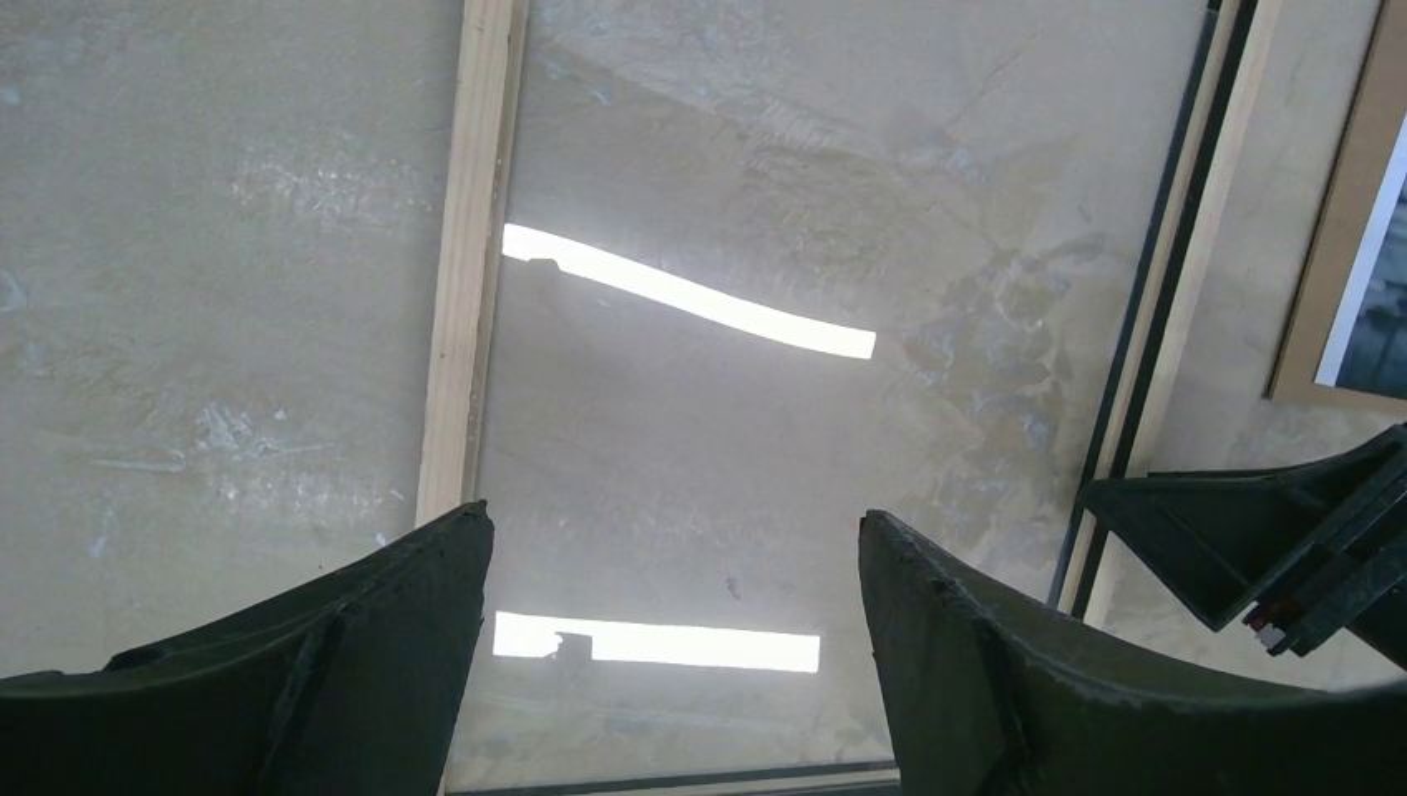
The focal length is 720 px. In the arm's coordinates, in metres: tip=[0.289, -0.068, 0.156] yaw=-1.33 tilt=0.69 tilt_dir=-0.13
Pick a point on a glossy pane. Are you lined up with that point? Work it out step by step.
Glossy pane: at (664, 431)
Where the gripper would land if it went straight down: (588, 395)
Error right in the picture ≈ 0.031 m
Error up in the picture ≈ -0.017 m
Picture right, in the arm's axes = (cos(yaw), sin(yaw)) = (cos(-1.33), sin(-1.33)) = (0.238, -0.971)
Picture up, in the arm's axes = (-sin(yaw), cos(yaw)) = (0.971, 0.238)
Move = error right * picture right + error up * picture up = 0.031 * (0.238, -0.971) + (-0.017) * (0.971, 0.238) = (-0.009, -0.034) m
New position = tip + move = (0.289, -0.068) + (-0.009, -0.034) = (0.280, -0.102) m
Length of the move = sqrt((-0.009)^2 + (-0.034)^2) = 0.035 m
Lined up (within 0.02 m)? 0.035 >= 0.02, so no
